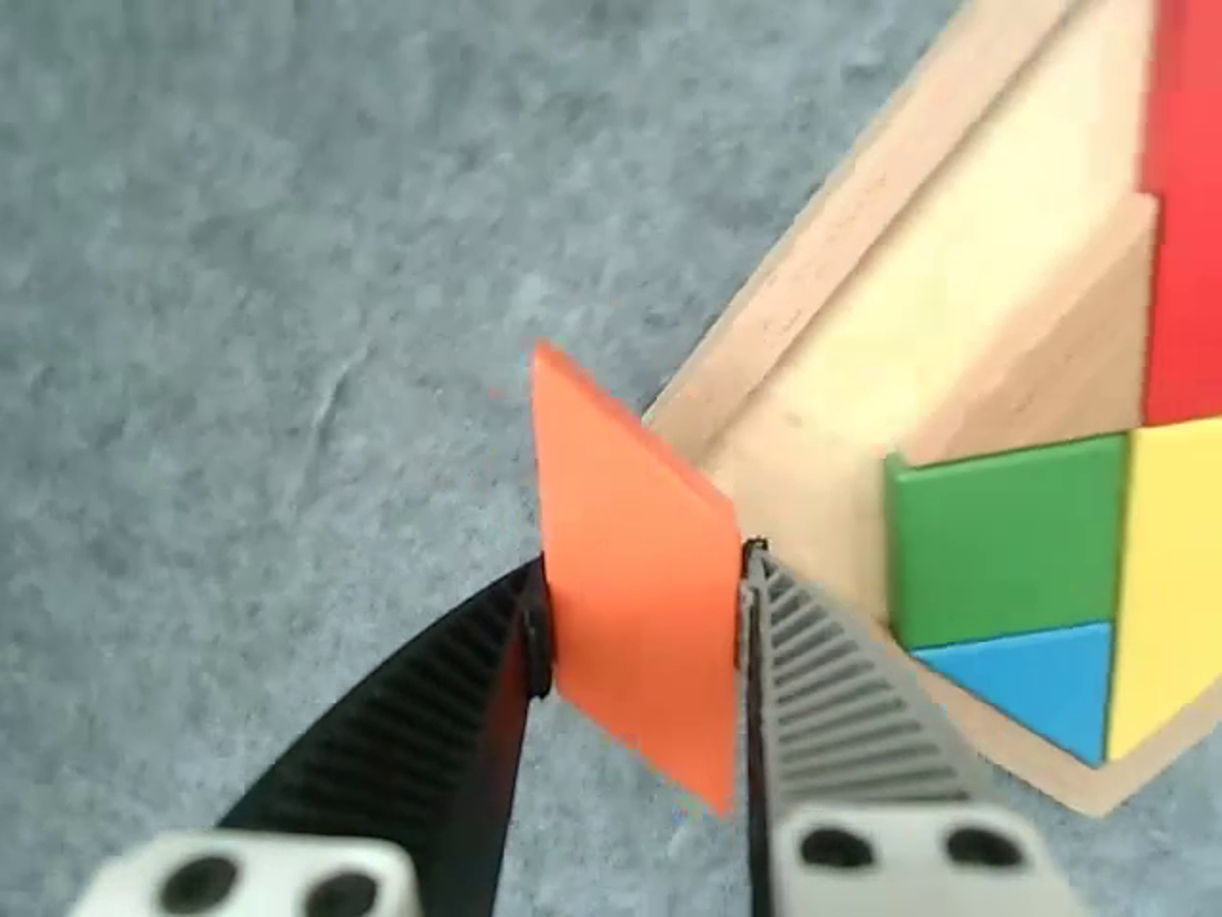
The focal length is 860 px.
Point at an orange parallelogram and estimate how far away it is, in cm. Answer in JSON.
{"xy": [642, 545], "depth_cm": 11.3}
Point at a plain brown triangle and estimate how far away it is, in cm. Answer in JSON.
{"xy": [1058, 373], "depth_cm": 12.8}
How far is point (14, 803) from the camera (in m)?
0.186
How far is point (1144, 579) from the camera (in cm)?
14.3
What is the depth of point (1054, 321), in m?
0.125
